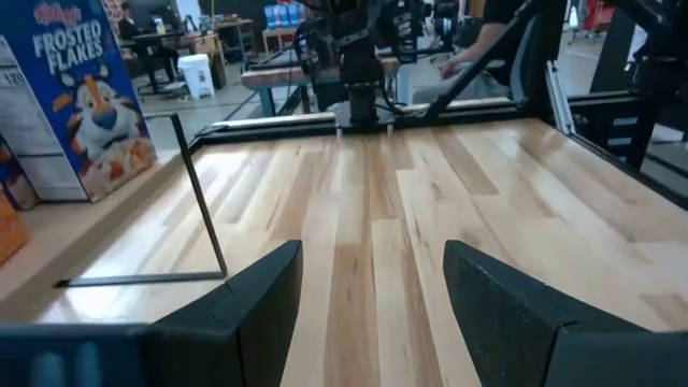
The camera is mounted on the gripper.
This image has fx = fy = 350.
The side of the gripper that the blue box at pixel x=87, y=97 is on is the left.
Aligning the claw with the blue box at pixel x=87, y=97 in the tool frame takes 17.5 cm left and 4.0 cm up.
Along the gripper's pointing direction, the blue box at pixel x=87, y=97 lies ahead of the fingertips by 13.0 cm.
